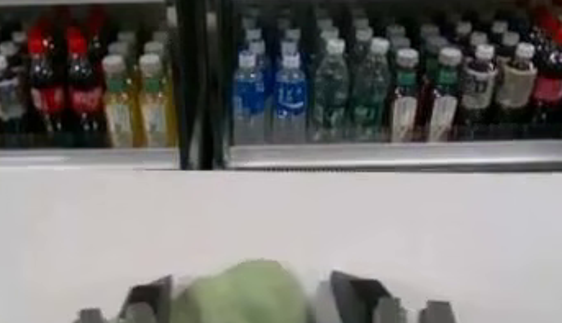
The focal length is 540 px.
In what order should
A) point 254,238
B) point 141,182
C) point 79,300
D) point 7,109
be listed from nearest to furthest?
1. point 79,300
2. point 254,238
3. point 141,182
4. point 7,109

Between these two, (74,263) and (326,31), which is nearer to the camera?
(74,263)

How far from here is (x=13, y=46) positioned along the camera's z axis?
106.0 cm

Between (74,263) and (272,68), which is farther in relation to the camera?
(272,68)

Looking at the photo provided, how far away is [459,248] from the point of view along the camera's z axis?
0.260 m

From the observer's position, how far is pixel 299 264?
248mm

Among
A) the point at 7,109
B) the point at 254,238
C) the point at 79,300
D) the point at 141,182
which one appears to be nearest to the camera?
the point at 79,300

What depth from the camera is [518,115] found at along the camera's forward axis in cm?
110.6

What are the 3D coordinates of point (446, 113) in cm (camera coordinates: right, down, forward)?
(32.2, -9.3, 109.2)

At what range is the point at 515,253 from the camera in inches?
10.16

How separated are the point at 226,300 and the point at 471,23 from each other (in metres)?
1.075

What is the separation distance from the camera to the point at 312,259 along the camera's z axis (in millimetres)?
250

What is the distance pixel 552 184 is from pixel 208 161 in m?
0.829

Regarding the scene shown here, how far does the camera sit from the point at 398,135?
3.642 feet

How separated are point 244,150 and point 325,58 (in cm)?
23.3

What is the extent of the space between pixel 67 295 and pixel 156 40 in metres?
0.935

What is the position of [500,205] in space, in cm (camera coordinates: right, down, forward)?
(11.3, 2.3, 28.7)

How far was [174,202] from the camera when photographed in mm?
281

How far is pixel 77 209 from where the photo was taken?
275 millimetres

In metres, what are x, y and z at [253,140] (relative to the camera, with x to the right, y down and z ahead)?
(-0.058, -0.042, 1.089)

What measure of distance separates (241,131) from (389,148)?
0.292m

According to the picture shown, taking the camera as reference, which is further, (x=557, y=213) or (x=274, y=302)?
(x=557, y=213)

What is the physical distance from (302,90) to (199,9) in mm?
266
